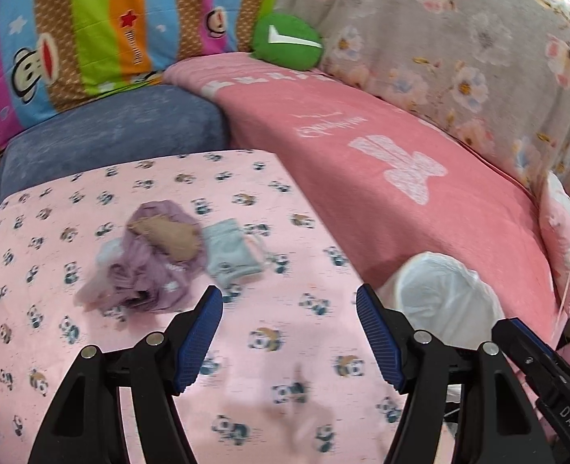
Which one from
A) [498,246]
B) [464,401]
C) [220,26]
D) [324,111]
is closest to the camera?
[464,401]

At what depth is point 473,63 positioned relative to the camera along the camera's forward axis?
1.786ft

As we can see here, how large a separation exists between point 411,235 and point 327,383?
30.2 centimetres

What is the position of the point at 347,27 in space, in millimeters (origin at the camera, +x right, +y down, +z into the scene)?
(269, -885, 792)

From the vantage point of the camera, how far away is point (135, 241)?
24.7 cm

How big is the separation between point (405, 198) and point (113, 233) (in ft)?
1.60

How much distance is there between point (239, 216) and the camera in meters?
0.37

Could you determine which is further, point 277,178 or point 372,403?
point 277,178

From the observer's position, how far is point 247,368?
0.23 meters

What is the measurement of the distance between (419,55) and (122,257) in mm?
1083

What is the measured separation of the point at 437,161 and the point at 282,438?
70.5 cm

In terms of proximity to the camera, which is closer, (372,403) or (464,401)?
(464,401)

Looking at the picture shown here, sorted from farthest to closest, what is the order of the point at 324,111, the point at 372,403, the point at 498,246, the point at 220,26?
the point at 220,26 > the point at 324,111 > the point at 498,246 > the point at 372,403

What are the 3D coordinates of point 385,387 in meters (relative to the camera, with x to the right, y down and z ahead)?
(0.114, 0.181, 0.232)

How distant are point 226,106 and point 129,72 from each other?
0.44 meters

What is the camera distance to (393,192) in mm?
428

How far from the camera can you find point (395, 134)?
63.4cm

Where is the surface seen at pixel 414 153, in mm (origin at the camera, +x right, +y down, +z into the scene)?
(342, -205, 576)

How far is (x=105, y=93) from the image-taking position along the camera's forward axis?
61.6 centimetres

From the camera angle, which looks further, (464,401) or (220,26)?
(220,26)

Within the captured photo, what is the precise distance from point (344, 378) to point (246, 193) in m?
0.31

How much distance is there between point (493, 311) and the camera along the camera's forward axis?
309 mm

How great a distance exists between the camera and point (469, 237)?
39.2 cm
